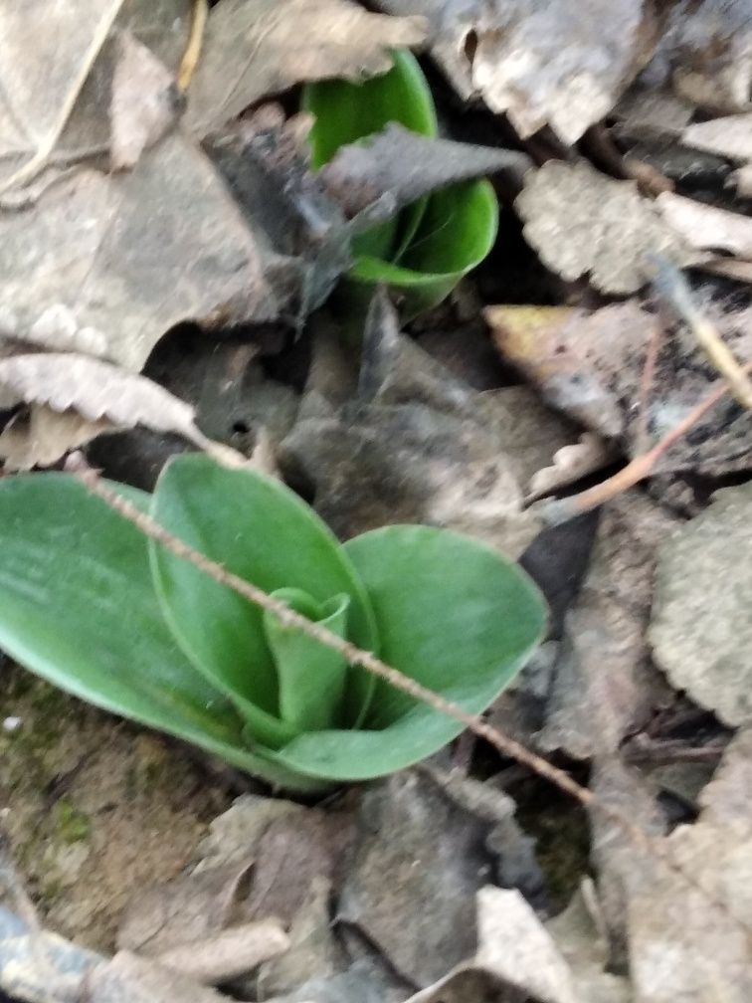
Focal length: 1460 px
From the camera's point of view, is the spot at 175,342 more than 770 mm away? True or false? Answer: False.
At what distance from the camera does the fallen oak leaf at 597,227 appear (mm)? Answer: 337 mm.
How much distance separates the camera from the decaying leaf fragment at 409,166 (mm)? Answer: 329 mm.
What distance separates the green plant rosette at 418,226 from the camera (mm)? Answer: 350 mm.
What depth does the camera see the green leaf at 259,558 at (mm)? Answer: 298 mm.
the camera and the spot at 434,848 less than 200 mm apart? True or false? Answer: False.
